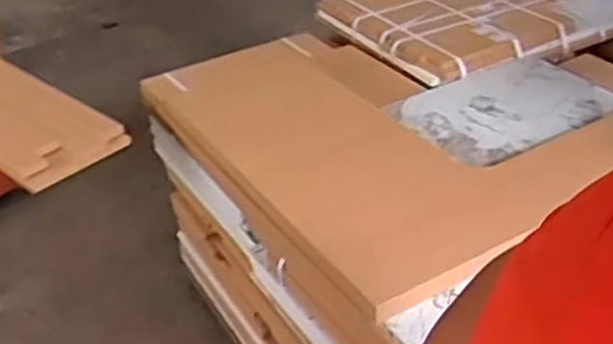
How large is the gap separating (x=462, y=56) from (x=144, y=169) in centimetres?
115.6

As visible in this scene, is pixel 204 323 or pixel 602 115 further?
pixel 204 323

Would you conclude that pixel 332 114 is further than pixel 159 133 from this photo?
No

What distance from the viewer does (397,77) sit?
1731 millimetres

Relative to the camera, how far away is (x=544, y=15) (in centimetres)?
188.5

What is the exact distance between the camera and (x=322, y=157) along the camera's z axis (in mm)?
1377

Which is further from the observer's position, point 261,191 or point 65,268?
point 65,268

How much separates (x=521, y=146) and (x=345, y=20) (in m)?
0.72

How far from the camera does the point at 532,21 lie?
1.85 metres

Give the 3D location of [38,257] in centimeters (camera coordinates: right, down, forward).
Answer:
(-84.4, 26.9, 232.7)

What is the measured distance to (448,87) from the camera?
1.65 metres

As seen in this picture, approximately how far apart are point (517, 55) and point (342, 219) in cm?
73.2

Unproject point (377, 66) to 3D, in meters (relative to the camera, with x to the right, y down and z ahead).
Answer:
(0.172, -0.254, 1.778)

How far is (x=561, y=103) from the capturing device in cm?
156.7

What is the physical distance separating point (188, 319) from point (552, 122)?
113.1 centimetres

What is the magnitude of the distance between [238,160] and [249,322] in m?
0.54

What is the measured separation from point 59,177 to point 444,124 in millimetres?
771

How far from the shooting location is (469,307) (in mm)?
514

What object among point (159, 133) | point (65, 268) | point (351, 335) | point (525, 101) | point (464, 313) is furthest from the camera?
point (65, 268)

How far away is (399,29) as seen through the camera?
1839mm

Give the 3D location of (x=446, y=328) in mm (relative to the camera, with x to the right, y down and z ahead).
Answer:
(99, 110, 522)

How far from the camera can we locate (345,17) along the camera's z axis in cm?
199.6

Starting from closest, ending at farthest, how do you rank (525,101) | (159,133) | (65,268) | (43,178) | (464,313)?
(464,313) < (43,178) < (525,101) < (159,133) < (65,268)
